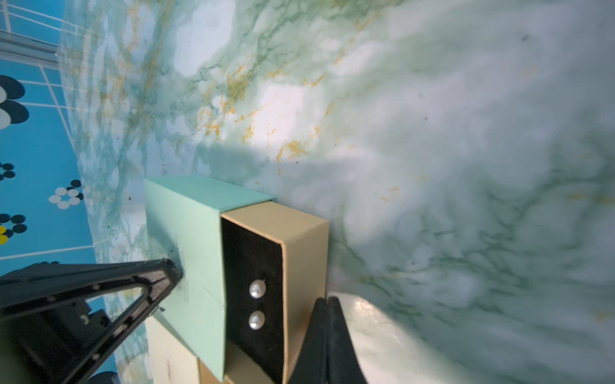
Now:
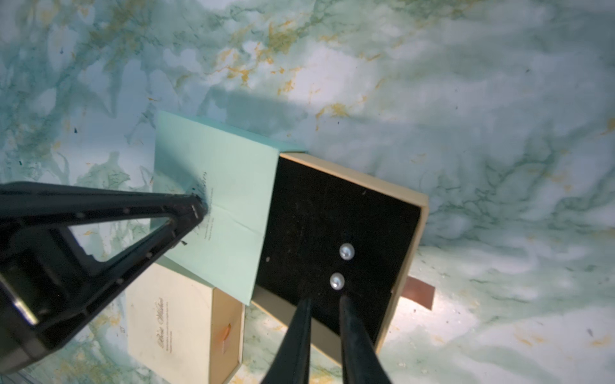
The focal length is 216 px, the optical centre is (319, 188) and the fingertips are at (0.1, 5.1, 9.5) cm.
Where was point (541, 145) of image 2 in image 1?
[581, 152]
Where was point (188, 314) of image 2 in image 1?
[185, 380]
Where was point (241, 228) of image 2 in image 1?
[206, 293]
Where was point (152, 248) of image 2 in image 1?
[127, 319]
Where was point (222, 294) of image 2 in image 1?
[203, 365]
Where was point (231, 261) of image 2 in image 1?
[204, 329]
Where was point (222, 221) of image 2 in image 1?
[193, 284]
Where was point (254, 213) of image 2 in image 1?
[212, 278]
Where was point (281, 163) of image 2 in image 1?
[223, 222]
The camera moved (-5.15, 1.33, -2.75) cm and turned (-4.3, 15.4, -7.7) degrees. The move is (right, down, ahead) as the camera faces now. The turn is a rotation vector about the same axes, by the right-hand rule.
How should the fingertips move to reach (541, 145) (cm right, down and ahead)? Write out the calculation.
In image 1: (581, 152)
Lens distortion: small
Without the rotation = (581, 152) rotated by (4.3, -15.4, 7.7) degrees = (475, 170)
Parallax in x = 475 - 541 = -66 px
Pixels from centre = 475 - 319 = 156 px
Depth = (focal length * move right - pixels from centre * move ahead) / parallax = (216 * (-5.15) - 156 * (-2.75)) / (-66) = (-1112.4 - (-429)) / (-66) = -683.4 / (-66) = 10.4 cm
Right of the camera: about 10.7 cm
Down from the camera: about -1.9 cm
From the fingertips = (right, down, depth) - fingertips = (10.7, -1.9, 10.4) - (0.1, 5.1, 9.5) = (10.6, -7.0, 0.9) cm
Between the fingers? no
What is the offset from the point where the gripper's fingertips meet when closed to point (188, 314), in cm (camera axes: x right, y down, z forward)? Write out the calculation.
In image 1: (185, 380)
Lens distortion: small
Without the rotation = (185, 380) rotated by (4.3, -15.4, 7.7) degrees = (69, 370)
Parallax in x = 69 - 188 = -119 px
Pixels from centre = 69 - 319 = -250 px
Depth = (focal length * move right - pixels from centre * move ahead) / parallax = (216 * (-5.15) - (-250) * (-2.75)) / (-119) = (-1112.4 - 687.5) / (-119) = -1799.9 / (-119) = 15.1 cm
Right of the camera: about -9.2 cm
Down from the camera: about 8.3 cm
From the fingertips = (right, down, depth) - fingertips = (-9.2, 8.3, 15.1) - (0.1, 5.1, 9.5) = (-9.3, 3.2, 5.6) cm
Between the fingers? no
